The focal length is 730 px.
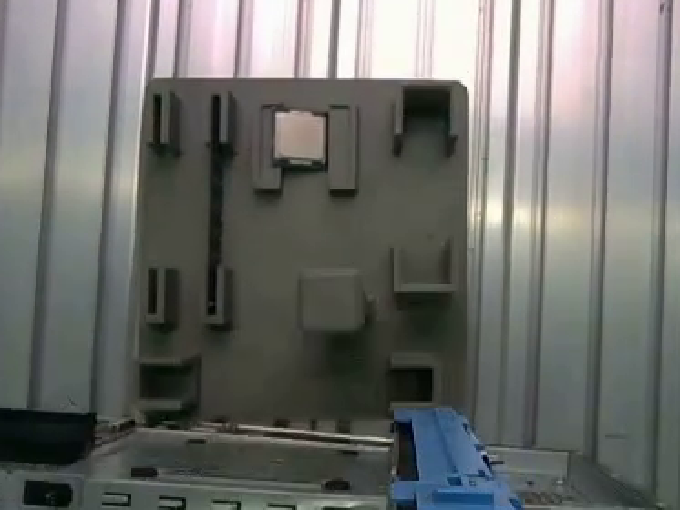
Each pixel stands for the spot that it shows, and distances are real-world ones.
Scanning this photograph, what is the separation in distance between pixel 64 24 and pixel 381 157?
9.07 inches

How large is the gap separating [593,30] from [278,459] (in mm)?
345

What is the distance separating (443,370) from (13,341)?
0.278 m

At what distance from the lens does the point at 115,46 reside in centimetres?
49.9

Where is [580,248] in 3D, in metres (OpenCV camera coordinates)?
(0.158, -0.004, 0.463)

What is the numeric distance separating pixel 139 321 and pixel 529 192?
0.856 feet

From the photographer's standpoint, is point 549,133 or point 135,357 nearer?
point 135,357

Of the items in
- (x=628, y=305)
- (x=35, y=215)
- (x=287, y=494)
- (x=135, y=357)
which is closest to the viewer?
(x=287, y=494)

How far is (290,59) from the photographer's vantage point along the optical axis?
49.0 cm

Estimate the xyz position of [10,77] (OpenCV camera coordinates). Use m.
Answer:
(-0.215, -0.116, 0.501)

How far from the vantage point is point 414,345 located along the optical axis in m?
0.455

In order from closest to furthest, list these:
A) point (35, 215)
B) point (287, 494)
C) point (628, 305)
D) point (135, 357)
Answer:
point (287, 494), point (135, 357), point (628, 305), point (35, 215)

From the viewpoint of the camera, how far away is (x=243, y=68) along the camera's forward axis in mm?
492

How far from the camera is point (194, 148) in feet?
1.566

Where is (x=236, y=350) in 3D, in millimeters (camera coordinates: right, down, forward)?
(-64, 60, 459)

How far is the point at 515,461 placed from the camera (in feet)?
1.441

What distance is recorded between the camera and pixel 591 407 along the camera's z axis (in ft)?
1.479

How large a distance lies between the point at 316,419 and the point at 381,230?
0.126 m

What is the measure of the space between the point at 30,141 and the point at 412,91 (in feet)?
0.829

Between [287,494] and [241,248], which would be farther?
[241,248]

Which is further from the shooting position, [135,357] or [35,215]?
[35,215]

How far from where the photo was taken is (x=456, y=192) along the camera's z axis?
0.463 meters

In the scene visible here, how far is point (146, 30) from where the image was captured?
49.9cm
